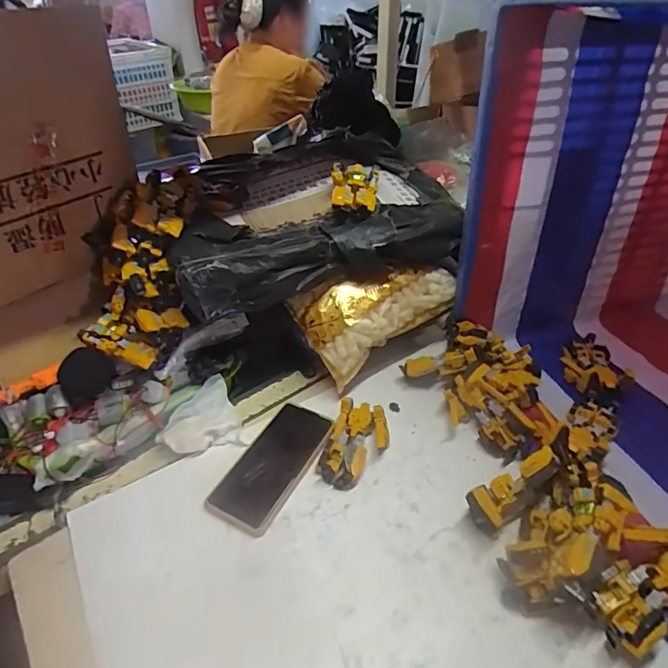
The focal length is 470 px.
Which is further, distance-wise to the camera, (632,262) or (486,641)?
(632,262)

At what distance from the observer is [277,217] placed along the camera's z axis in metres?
0.606

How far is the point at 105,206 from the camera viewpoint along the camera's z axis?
1.837 feet

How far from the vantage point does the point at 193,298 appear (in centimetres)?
51.0

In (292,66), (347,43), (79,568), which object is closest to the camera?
(79,568)

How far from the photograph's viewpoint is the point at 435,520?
512mm

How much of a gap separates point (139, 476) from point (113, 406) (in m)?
0.088

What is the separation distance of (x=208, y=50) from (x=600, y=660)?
285.6cm

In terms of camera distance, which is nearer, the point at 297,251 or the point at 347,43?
the point at 297,251

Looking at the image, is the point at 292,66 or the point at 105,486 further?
the point at 292,66

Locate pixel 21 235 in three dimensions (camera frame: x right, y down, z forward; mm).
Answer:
(-331, -105, 493)

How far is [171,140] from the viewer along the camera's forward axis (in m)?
2.433

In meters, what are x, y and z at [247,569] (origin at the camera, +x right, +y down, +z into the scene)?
(-0.083, 0.226, 0.471)

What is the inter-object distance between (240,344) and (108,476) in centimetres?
22.5

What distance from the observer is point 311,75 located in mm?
1195

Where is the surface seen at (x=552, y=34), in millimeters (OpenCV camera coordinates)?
(227, -311, 467)

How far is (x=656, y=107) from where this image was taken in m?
0.546

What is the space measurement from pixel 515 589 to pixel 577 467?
0.139 metres

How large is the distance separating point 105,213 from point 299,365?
32.2 centimetres

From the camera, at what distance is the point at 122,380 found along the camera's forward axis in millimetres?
577

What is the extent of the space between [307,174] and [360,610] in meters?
0.544

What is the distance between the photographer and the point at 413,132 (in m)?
0.923

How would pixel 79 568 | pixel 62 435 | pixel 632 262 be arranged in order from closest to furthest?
pixel 79 568, pixel 62 435, pixel 632 262
